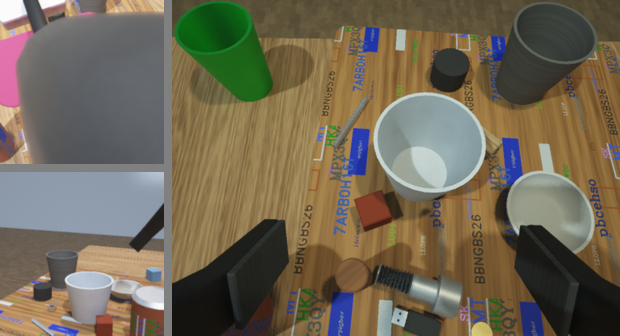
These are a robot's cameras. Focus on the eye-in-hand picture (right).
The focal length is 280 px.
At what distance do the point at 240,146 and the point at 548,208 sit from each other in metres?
0.325

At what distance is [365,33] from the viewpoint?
0.364m

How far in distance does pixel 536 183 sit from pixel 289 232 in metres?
0.248

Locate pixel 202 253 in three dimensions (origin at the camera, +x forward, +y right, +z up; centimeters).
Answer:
(25.6, -17.7, -7.8)

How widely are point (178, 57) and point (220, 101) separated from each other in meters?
0.090

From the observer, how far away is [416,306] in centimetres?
24.5

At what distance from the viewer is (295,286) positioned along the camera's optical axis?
0.812 ft

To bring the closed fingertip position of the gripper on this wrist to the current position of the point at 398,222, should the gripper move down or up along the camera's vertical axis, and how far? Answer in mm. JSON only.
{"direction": "down", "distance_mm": 25}

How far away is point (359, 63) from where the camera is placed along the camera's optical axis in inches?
13.60

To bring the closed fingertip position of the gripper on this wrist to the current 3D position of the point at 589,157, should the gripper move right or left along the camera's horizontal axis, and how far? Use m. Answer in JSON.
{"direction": "right", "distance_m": 0.212}

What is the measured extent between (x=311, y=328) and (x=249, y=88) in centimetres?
24.3

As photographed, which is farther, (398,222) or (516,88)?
(516,88)

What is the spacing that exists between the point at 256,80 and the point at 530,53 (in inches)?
10.75

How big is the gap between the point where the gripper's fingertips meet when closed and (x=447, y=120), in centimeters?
17.5

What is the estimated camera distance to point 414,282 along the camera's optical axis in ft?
0.753

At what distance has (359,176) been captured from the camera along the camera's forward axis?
289mm

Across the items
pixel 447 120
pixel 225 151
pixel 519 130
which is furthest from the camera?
pixel 519 130

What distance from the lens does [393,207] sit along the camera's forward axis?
10.94 inches

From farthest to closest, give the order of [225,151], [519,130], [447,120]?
[519,130] > [225,151] > [447,120]

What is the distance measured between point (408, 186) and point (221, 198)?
7.64 inches

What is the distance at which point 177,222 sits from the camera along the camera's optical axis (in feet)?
0.871

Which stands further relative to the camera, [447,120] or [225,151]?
[225,151]

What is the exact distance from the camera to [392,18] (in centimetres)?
139.3

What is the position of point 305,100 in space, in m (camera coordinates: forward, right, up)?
(0.323, -0.104, 0.078)

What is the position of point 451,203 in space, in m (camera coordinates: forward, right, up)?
(0.282, 0.056, -0.036)

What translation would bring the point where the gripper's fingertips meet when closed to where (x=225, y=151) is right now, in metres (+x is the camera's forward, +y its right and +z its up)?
(0.191, -0.182, 0.045)
